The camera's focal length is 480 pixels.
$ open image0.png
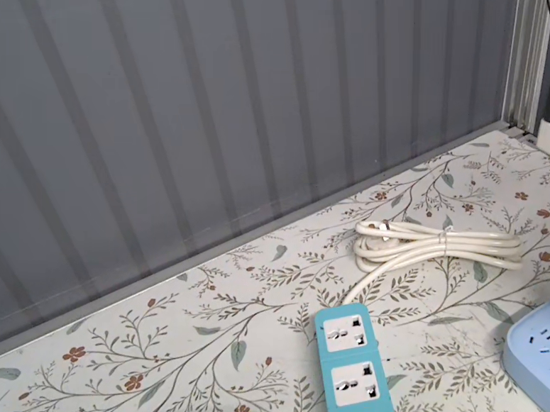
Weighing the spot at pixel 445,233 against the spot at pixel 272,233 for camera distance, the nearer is the spot at pixel 445,233.
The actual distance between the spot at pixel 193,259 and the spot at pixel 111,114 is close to 0.17 m.
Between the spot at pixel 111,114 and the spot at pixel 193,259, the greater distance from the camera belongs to the spot at pixel 193,259.
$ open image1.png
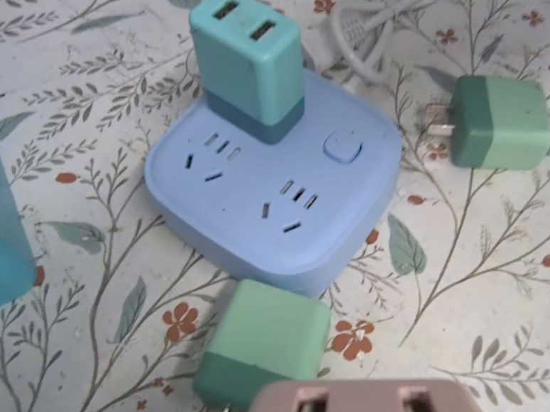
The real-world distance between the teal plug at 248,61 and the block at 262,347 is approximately 0.10 m.
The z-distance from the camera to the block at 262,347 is 0.18 m.
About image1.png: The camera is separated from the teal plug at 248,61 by 0.19 m.
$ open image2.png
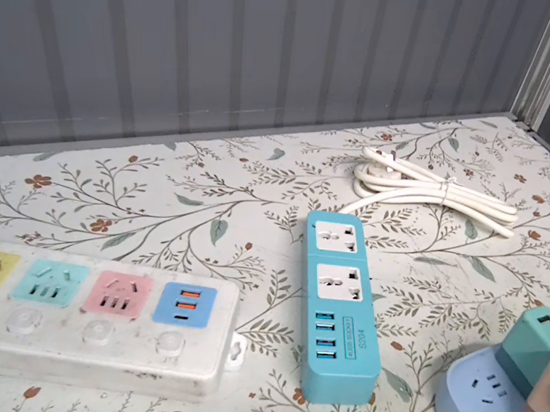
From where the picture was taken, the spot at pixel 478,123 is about 0.66 m away.
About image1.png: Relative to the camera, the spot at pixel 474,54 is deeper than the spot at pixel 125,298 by 0.06 m.
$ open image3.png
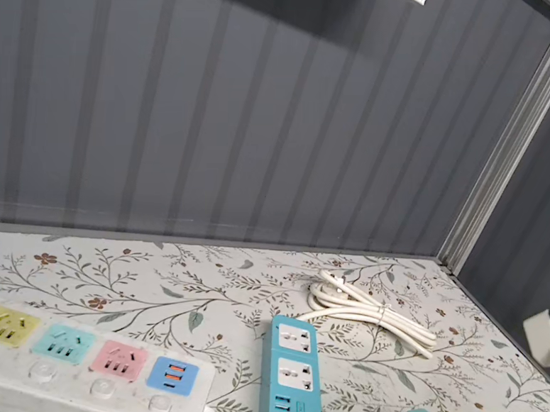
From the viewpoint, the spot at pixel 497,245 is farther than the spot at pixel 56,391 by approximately 0.47 m.
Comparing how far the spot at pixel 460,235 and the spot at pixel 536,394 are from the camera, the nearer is the spot at pixel 536,394.
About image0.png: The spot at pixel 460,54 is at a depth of 0.65 m.
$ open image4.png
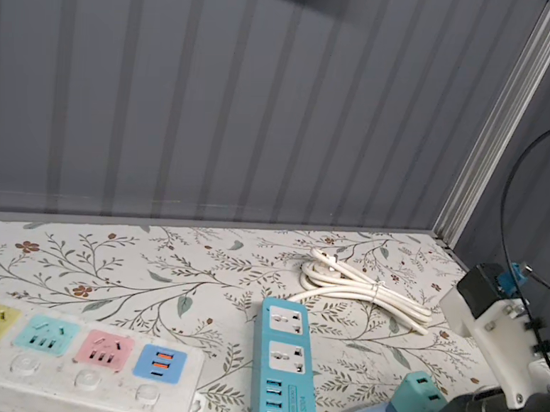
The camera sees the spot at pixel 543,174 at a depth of 0.74 m.
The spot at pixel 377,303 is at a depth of 0.60 m.
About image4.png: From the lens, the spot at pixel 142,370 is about 0.39 m away.
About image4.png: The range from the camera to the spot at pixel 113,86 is 0.56 m.
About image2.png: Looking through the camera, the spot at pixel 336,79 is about 0.61 m away.
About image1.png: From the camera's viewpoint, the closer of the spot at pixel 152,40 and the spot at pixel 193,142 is the spot at pixel 193,142.
